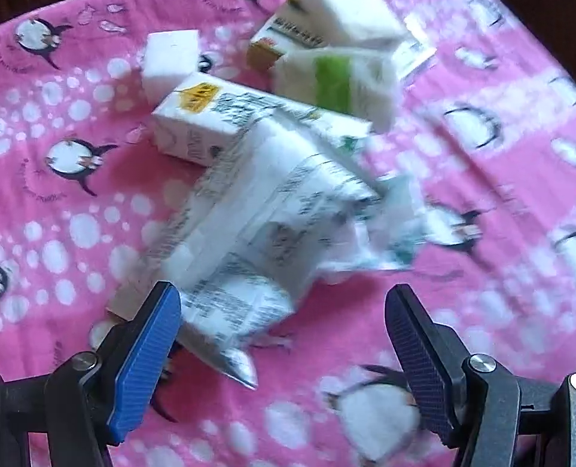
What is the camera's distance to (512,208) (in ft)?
0.749

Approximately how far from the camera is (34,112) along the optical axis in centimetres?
23.6

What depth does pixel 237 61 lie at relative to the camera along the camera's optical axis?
27.9cm

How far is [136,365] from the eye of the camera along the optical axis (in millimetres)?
80

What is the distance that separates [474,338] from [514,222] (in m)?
0.095

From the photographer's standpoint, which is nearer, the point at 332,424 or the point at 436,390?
the point at 436,390

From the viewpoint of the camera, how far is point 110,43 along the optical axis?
25.8cm

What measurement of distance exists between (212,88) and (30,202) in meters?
0.143

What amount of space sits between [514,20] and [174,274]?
0.508 meters

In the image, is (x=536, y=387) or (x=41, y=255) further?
(x=41, y=255)

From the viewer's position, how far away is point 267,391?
0.532 feet

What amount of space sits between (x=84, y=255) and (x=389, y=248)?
16.4 cm

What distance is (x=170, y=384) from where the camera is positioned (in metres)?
0.160

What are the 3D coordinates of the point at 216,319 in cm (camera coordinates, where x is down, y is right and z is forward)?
(3.4, -2.8, 14.1)

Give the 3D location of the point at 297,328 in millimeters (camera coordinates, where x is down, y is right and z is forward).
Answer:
(47, 5, 178)

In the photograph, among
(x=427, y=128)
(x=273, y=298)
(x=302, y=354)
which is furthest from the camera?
(x=427, y=128)

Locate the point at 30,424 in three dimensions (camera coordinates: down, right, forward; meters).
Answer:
(0.046, -0.058, 0.061)

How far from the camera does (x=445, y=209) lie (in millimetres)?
223

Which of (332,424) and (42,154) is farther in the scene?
(42,154)

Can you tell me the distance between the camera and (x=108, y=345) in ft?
0.273

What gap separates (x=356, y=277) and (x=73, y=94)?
0.835ft

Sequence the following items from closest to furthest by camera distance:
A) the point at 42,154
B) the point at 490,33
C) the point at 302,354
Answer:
the point at 302,354 < the point at 42,154 < the point at 490,33

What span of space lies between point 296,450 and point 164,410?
6.4 cm
